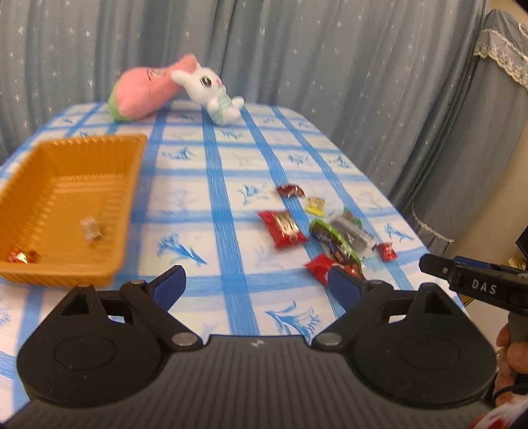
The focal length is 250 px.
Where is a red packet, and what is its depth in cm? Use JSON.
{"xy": [281, 228], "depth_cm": 30.9}
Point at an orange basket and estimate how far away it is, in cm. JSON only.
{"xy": [99, 141], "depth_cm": 33.1}
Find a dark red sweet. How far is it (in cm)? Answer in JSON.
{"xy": [290, 190], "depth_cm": 40.1}
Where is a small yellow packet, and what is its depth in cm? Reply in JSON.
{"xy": [316, 204], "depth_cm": 39.2}
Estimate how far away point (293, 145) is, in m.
0.571
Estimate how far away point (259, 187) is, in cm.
41.4
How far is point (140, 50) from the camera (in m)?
0.633
